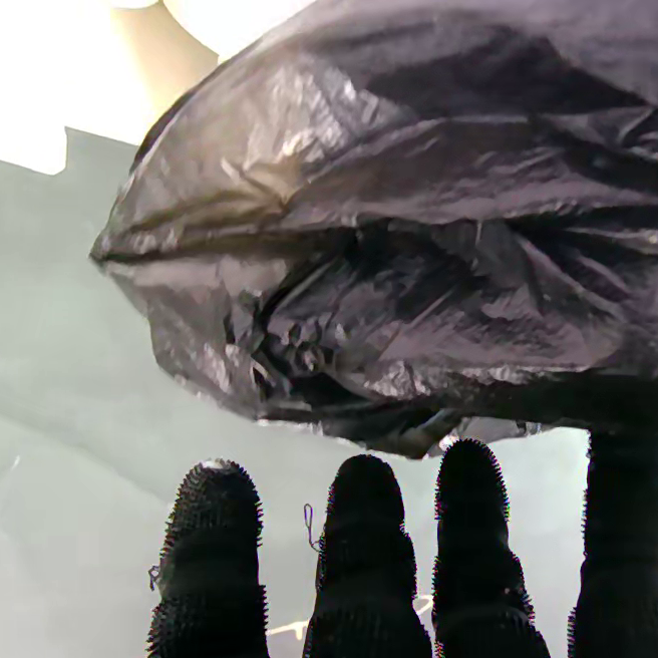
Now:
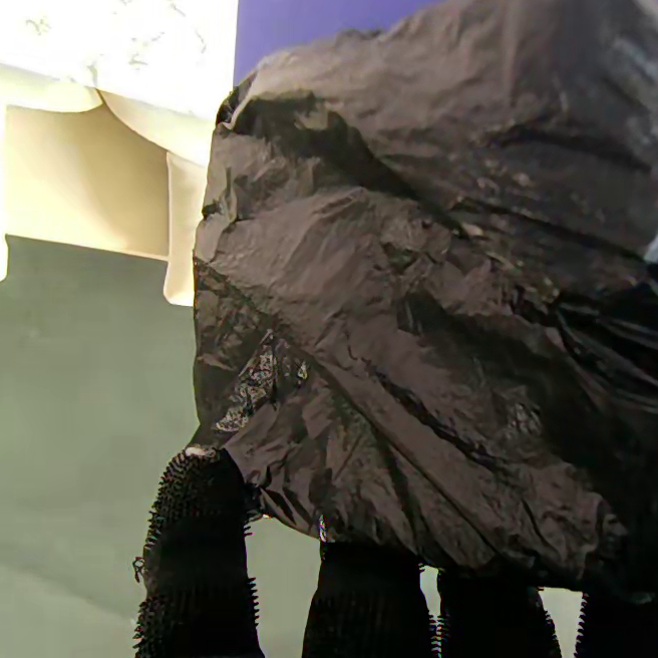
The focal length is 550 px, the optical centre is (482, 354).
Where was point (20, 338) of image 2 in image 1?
[76, 228]
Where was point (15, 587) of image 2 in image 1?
[68, 460]
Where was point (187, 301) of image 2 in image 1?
hidden
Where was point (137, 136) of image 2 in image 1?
[188, 35]
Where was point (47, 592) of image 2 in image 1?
[96, 468]
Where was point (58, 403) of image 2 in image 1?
[109, 295]
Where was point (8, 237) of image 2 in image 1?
[68, 129]
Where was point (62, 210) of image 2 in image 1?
[116, 105]
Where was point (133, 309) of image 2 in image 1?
hidden
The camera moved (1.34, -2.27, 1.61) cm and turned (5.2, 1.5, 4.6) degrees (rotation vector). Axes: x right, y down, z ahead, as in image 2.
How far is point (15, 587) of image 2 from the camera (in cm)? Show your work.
In image 1: (68, 460)
Lens distortion: too large to triangulate
Depth ≈ 41.9 cm
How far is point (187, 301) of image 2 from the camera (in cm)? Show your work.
In image 1: hidden, so can't triangulate
Depth ≈ 53.6 cm
